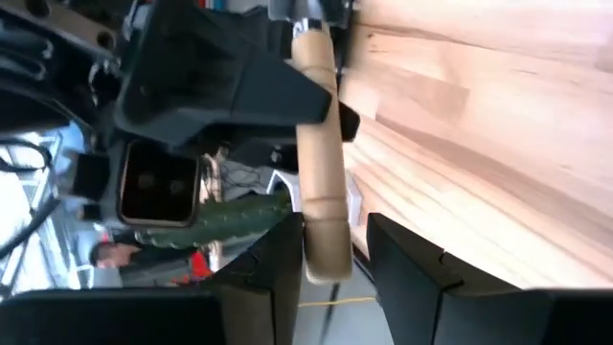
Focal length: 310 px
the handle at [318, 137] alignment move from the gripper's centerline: left by 0.3 in and up by 1.2 in
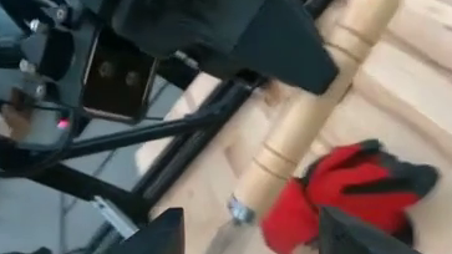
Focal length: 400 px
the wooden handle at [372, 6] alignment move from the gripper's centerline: right by 1.6 in and up by 2.2 in
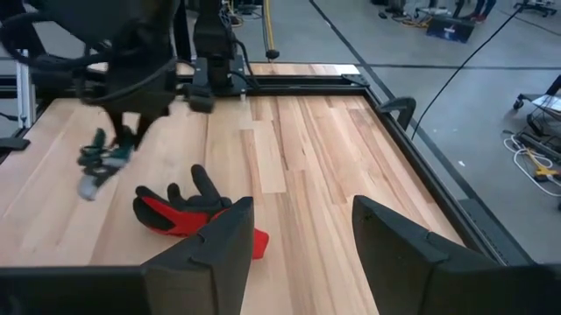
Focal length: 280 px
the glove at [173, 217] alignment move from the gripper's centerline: left by 5.6 in and down by 5.5 in
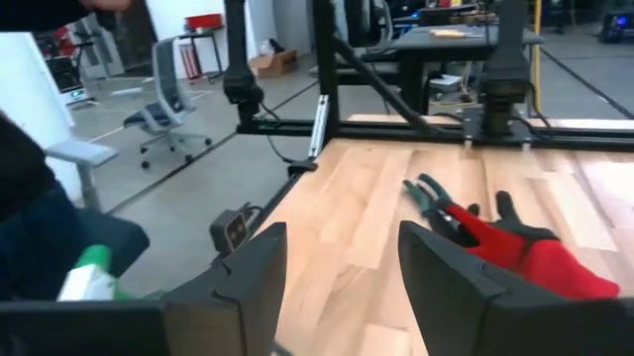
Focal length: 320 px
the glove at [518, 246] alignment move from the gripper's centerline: right by 8.2 in and down by 5.2 in
